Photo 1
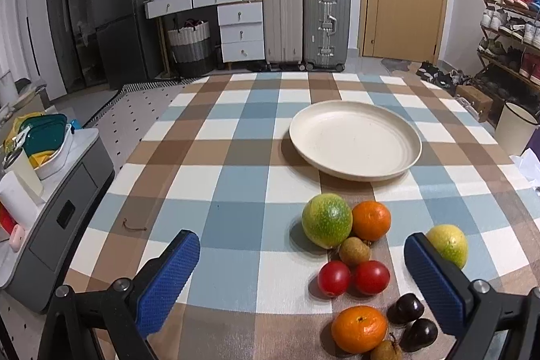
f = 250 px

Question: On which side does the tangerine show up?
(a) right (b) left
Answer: (a)

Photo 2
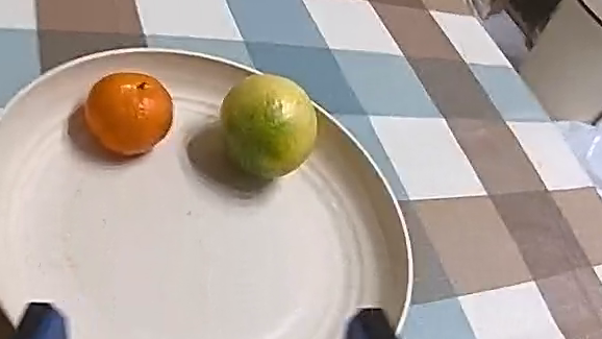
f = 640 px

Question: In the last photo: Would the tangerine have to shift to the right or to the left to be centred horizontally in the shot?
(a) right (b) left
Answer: (a)

